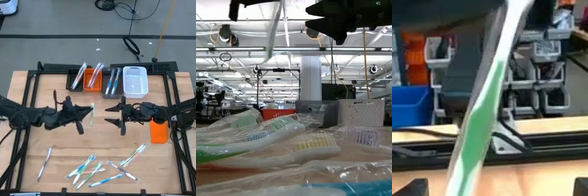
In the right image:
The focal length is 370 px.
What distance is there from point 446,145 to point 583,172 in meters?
0.235

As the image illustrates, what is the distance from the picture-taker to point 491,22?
0.156 meters

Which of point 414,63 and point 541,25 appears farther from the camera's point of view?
point 414,63

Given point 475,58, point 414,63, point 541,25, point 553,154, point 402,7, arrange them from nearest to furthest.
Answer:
point 402,7 < point 541,25 < point 475,58 < point 553,154 < point 414,63

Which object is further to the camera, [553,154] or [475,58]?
[553,154]

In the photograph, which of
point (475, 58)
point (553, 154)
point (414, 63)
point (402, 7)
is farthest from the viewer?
point (414, 63)

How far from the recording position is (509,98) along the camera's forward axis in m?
2.264

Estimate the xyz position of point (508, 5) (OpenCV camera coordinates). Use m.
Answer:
(0.007, -0.037, 0.149)

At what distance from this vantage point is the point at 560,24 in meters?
2.153

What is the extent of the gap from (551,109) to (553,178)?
70.32 inches

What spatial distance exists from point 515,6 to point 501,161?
0.478 meters

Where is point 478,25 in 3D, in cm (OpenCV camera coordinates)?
(-0.6, -3.3, 16.8)

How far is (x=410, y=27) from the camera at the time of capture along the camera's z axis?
0.602 feet

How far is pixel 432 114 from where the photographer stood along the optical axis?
2.308 meters

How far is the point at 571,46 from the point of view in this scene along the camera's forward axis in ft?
7.699

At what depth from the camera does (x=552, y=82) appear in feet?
7.423

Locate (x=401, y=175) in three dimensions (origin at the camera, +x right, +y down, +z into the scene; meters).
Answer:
(-0.144, 0.125, 0.575)

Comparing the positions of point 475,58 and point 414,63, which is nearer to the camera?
point 475,58

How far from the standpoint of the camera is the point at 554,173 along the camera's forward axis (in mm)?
572

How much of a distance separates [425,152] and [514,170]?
0.152 m

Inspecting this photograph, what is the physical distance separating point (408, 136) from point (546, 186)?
30.1 centimetres

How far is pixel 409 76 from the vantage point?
104.90 inches

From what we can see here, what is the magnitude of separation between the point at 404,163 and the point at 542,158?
0.749 feet
